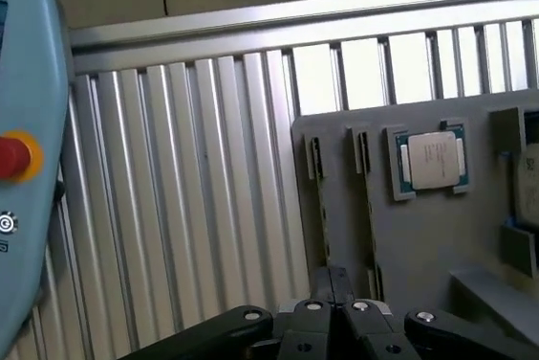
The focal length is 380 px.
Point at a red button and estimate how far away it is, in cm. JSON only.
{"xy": [11, 154], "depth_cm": 25.1}
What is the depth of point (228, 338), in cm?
9.3
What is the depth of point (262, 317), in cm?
10.2
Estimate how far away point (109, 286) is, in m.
0.317
